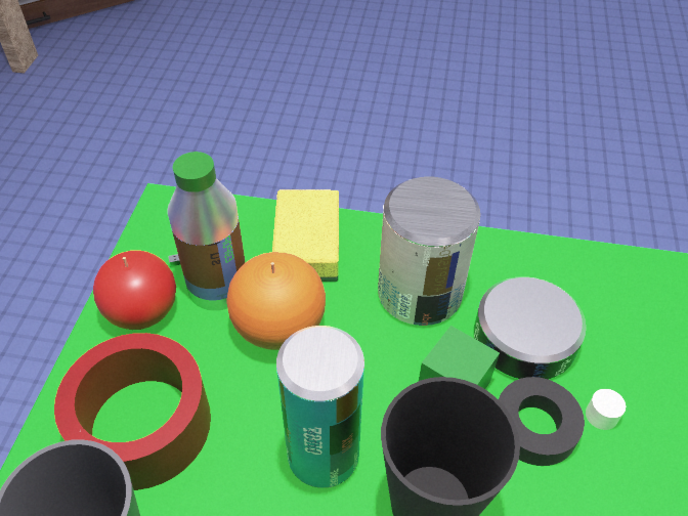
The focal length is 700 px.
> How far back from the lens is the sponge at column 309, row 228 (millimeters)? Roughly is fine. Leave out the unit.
630
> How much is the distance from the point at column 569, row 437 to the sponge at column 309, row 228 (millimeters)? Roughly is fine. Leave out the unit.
276
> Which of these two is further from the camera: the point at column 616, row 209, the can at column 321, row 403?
point at column 616, row 209
